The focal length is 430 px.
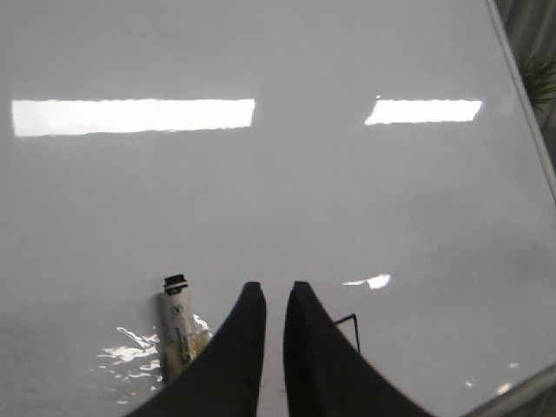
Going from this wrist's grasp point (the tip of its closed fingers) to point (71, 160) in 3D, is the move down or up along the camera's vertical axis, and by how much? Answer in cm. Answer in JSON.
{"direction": "up", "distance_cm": 5.3}

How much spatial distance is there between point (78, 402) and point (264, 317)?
22.0cm

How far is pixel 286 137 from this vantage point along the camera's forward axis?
0.374 meters

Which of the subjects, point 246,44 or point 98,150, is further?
point 246,44

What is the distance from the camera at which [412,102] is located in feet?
1.515

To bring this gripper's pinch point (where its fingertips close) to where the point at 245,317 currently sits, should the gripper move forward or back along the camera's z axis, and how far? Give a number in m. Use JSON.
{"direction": "back", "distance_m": 0.025}

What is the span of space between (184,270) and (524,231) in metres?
0.407

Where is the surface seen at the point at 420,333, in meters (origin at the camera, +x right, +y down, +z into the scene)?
(0.130, 0.130, 0.395)

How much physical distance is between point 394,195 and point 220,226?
186 millimetres

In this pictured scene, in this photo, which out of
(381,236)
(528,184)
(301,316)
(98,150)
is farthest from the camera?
(528,184)

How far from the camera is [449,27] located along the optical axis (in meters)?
0.520

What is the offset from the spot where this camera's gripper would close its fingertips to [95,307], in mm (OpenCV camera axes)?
(-115, 40, 155)

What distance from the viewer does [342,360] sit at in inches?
3.04

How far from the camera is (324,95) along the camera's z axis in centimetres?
40.5

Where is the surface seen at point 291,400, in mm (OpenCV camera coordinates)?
(3, 47, 97)

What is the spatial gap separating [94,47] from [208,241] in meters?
0.161

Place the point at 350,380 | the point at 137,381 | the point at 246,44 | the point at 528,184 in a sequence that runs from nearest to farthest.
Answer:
the point at 350,380, the point at 137,381, the point at 246,44, the point at 528,184

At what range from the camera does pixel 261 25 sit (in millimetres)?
385

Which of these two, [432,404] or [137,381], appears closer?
[137,381]

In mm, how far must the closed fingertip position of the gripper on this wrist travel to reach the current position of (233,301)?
210

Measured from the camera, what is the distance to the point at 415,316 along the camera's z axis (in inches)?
15.63

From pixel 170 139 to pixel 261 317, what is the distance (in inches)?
9.87

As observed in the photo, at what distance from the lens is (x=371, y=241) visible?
393 mm

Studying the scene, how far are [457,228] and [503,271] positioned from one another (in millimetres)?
77

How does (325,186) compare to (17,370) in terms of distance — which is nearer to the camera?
(17,370)

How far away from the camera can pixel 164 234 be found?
0.997 ft

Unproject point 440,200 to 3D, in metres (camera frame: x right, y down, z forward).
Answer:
(0.169, 0.009, 0.449)
